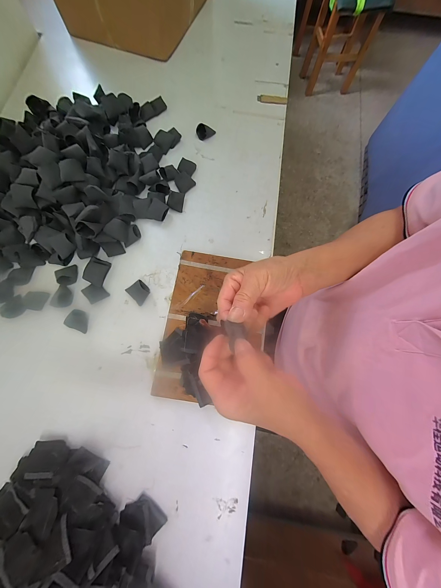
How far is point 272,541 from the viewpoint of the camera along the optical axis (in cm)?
71.5

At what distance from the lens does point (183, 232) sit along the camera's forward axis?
0.443 m

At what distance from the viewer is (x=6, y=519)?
29.6 centimetres

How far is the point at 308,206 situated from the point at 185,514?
1512 millimetres

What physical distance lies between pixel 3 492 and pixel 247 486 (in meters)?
0.359

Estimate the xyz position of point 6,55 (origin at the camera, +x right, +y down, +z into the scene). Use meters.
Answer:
(-0.567, -0.632, 0.555)

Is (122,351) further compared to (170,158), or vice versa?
(170,158)

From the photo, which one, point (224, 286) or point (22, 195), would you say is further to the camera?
point (22, 195)

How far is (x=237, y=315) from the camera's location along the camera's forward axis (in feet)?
0.680

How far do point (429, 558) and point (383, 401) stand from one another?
113mm

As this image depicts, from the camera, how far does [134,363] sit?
1.253 ft

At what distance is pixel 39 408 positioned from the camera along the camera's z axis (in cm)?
35.6

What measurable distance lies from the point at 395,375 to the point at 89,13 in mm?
964

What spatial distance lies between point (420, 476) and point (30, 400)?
0.520 m

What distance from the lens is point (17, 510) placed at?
0.974ft

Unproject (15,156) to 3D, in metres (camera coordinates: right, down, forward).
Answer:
(-0.444, -0.298, 0.454)

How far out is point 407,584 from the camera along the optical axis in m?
0.171

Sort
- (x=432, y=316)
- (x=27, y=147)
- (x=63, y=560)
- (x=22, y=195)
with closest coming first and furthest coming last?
(x=432, y=316) → (x=63, y=560) → (x=22, y=195) → (x=27, y=147)

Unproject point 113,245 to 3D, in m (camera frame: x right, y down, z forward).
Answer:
(-0.214, -0.096, 0.418)

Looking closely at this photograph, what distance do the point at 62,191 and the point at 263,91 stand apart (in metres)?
0.547

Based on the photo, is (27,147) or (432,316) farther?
(27,147)

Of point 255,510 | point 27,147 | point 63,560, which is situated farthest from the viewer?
point 255,510

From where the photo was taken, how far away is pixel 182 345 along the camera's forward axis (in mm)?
371
